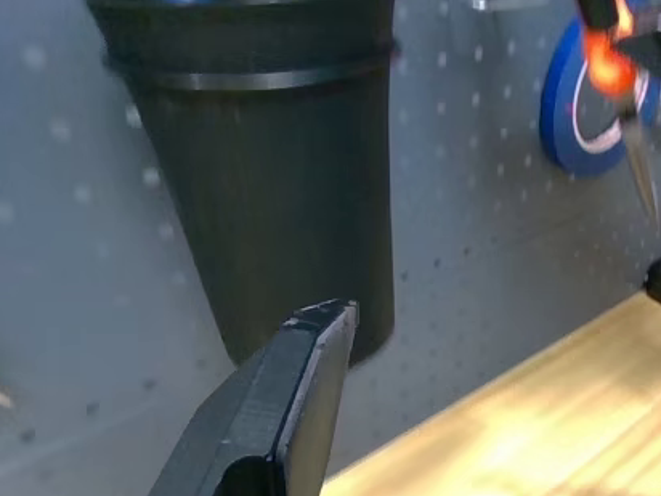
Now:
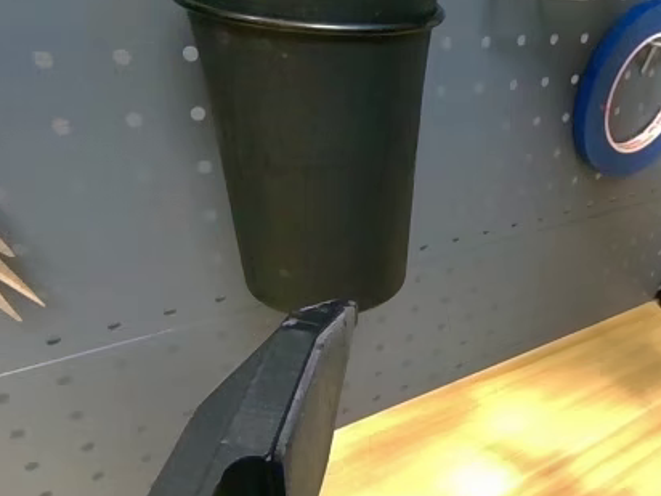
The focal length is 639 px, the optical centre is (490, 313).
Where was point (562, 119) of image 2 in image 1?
[529, 127]
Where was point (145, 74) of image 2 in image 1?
[88, 145]
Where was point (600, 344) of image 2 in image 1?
[594, 343]
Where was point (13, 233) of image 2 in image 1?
out of view
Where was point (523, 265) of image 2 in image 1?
[508, 278]
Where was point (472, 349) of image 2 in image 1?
[467, 369]
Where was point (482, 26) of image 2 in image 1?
[436, 44]
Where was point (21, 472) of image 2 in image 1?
out of view
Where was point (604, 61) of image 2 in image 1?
[565, 62]
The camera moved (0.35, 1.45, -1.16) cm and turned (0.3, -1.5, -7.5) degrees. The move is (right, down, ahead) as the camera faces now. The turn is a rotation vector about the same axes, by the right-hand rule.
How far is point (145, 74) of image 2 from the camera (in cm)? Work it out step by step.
In image 1: (88, 145)
Lens distortion: small
Without the rotation = (88, 145) rotated by (-0.3, 1.5, 7.5) degrees = (136, 102)
Parallax in y = 102 - 74 = 28 px
Pixels from centre = 102 - 313 = -211 px
Depth = (focal length · move down - pixels from centre · move ahead) / parallax = (639 · 1.45 - (-211) · (-1.16)) / 28 = (926.55 - 244.76) / 28 = 681.79 / 28 = 24.3 cm
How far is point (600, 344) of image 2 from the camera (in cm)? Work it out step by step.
In image 1: (594, 343)
Lens distortion: small
Without the rotation = (594, 343) rotated by (-0.3, 1.5, 7.5) degrees = (606, 361)
Parallax in y = 361 - 344 = 17 px
Pixels from centre = 361 - 313 = 48 px
Depth = (focal length · move down - pixels from centre · move ahead) / parallax = (639 · 1.45 - 48 · (-1.16)) / 17 = (926.55 - (-55.68)) / 17 = 982.23 / 17 = 57.8 cm
